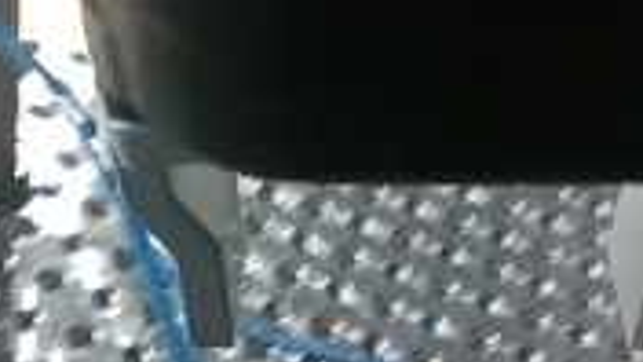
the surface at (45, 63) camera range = 13.6in
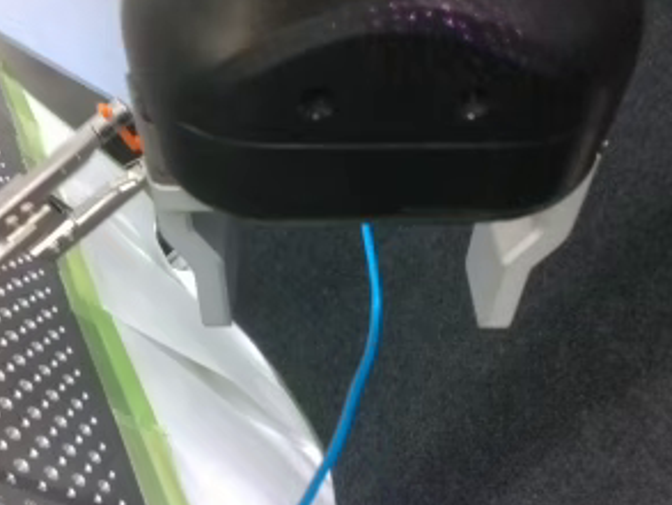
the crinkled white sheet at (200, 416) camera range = 22.7in
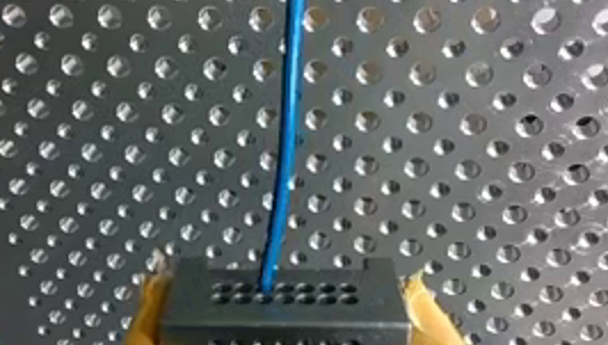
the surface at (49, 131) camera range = 11.7in
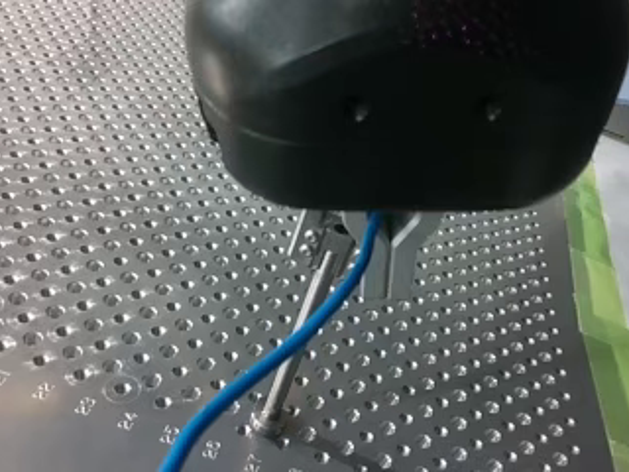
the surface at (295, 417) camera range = 11.8in
